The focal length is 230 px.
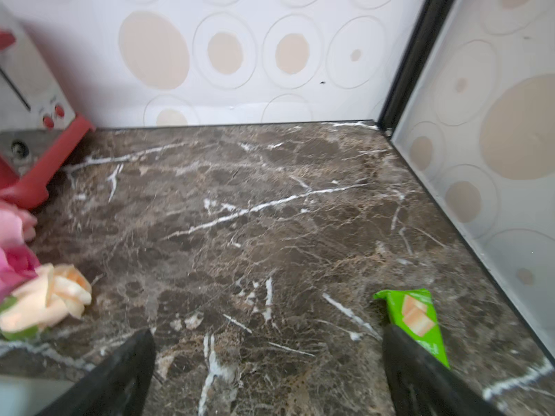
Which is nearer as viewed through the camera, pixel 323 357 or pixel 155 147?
pixel 323 357

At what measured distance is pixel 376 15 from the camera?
36.9cm

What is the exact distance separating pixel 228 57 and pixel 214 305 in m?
0.36

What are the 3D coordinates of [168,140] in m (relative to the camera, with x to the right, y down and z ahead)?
(-0.182, -0.105, 0.379)

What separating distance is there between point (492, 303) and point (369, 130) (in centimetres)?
29.3

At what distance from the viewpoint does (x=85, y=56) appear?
1.162 ft

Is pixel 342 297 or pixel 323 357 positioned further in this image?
pixel 342 297

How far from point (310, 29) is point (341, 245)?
32.2cm

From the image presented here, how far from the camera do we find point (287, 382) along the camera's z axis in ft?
0.60

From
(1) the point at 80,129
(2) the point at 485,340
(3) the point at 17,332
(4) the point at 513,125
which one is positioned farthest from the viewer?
(1) the point at 80,129

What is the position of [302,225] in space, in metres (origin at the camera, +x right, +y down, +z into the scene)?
(0.030, 0.020, 0.284)

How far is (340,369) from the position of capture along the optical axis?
193 mm

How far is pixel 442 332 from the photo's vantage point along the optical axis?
0.22 meters

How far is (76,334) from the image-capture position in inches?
7.69

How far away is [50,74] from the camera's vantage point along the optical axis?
0.29 meters

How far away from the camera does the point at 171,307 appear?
8.43 inches

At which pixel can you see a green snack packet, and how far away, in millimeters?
[415,321], 200 millimeters

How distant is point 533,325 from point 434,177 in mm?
217
